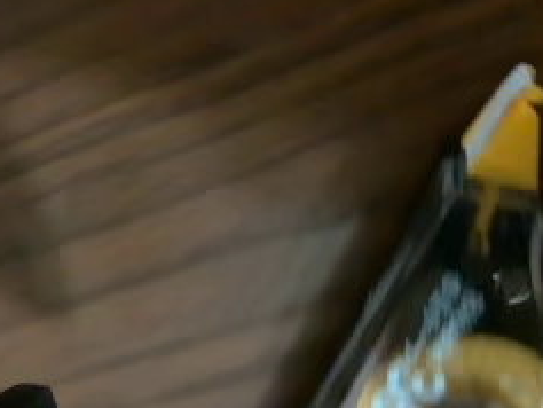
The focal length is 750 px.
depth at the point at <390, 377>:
9.3 cm
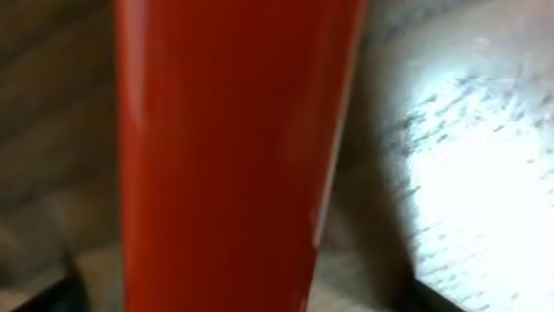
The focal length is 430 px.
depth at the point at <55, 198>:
7.9 cm
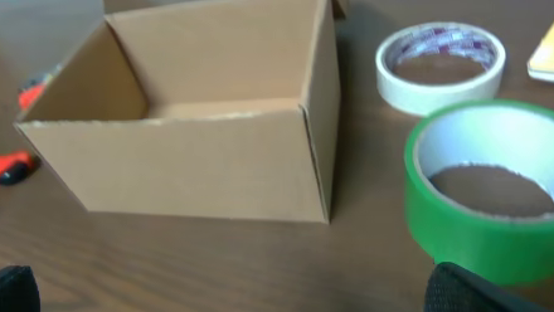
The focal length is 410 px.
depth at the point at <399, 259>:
24.5 cm
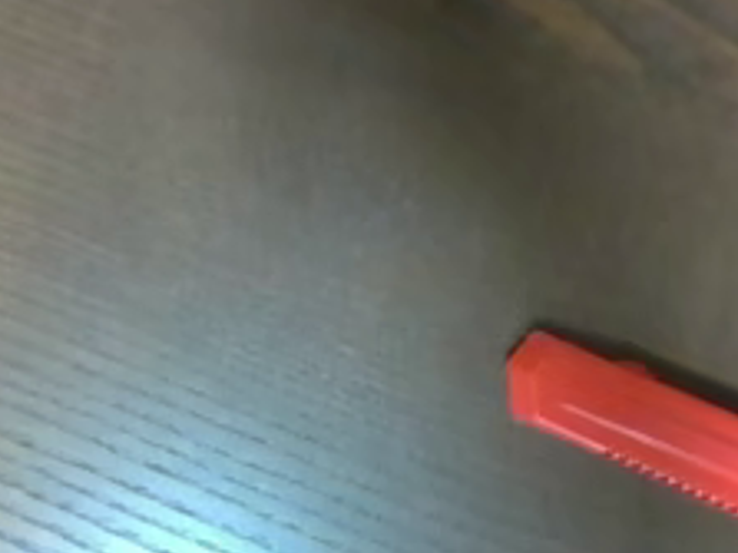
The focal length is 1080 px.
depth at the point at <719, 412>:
28.8 cm
